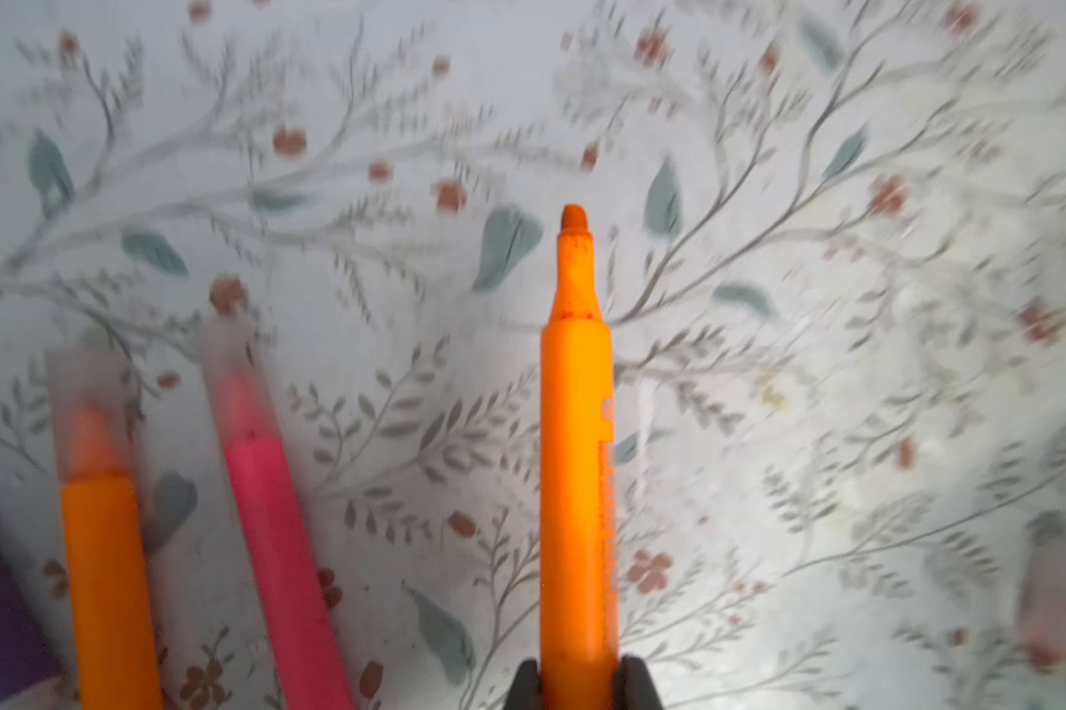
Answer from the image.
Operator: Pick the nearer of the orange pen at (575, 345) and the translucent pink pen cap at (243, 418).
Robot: the orange pen
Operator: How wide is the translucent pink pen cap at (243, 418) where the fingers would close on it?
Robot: approx. 1.6 cm
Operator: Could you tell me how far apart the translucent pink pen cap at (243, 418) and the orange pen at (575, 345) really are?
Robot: approx. 11.0 cm
